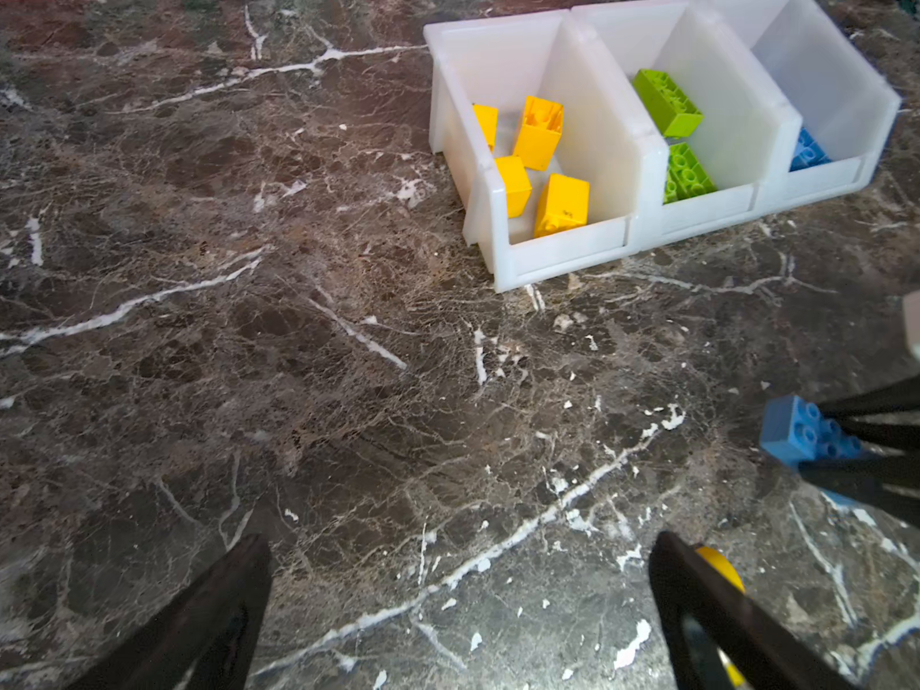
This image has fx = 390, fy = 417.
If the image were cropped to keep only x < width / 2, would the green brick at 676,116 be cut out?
Yes.
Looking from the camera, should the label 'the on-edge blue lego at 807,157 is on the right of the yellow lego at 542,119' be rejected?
No.
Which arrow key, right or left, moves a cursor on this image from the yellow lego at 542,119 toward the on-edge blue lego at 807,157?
Right.
